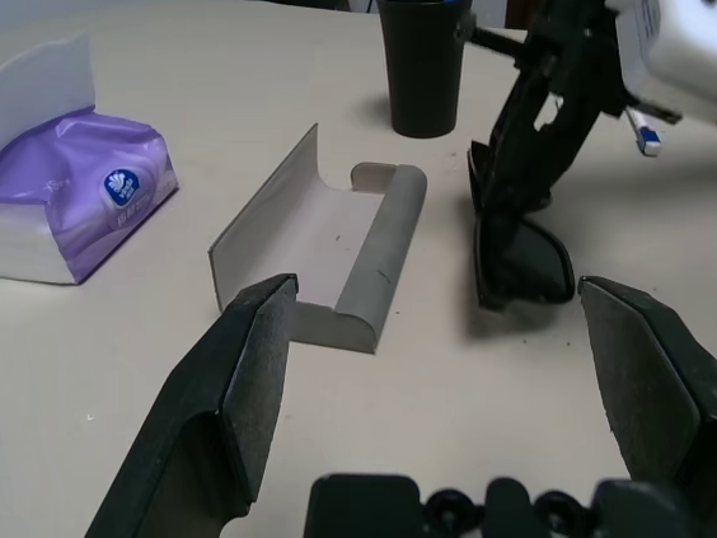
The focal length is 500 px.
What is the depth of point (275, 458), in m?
0.202
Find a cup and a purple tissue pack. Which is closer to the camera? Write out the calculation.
Cup: at (422, 47), depth ≈ 39.0 cm
Purple tissue pack: at (75, 176), depth ≈ 29.8 cm
Comparison: 29.8 < 39.0
Answer: purple tissue pack
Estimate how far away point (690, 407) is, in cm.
7.4
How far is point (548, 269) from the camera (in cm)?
24.6
